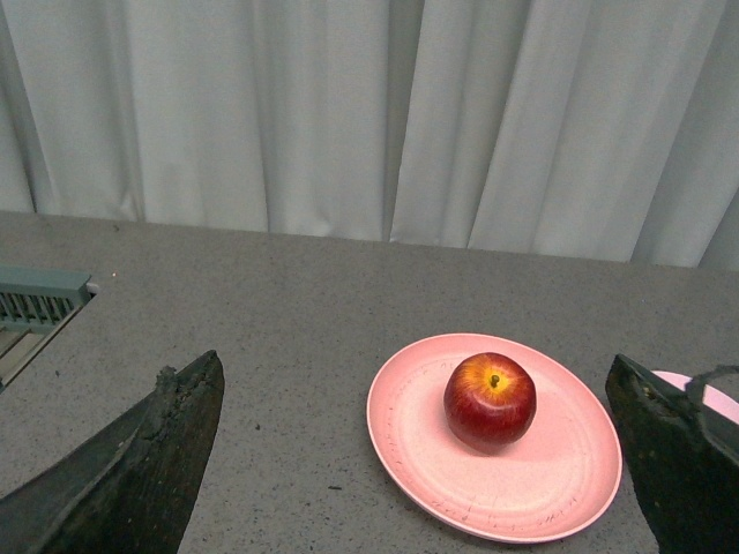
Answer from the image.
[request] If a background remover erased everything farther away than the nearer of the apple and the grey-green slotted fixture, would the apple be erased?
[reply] No.
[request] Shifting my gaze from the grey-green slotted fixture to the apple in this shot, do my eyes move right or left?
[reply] Right.
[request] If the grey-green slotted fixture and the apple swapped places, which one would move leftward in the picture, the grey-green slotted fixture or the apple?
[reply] The apple.
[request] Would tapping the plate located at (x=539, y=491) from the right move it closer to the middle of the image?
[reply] Yes.
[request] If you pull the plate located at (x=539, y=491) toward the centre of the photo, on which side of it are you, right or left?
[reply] Left.
